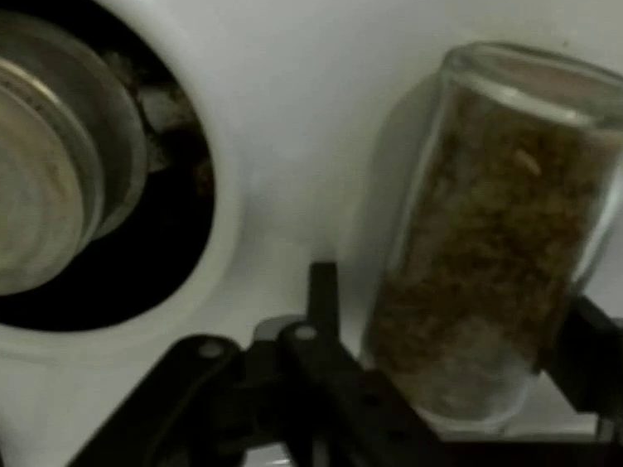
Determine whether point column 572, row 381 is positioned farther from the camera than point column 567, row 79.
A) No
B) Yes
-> B)
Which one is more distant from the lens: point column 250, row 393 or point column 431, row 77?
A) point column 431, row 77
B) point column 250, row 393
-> A)
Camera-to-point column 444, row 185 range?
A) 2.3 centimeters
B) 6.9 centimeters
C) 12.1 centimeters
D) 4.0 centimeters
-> C)
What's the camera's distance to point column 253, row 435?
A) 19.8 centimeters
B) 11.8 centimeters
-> B)
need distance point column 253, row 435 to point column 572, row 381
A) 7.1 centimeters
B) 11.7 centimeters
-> A)
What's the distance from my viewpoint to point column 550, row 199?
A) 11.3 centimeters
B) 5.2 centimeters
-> A)
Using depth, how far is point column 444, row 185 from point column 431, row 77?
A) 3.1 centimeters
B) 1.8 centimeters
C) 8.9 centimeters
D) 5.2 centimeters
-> A)
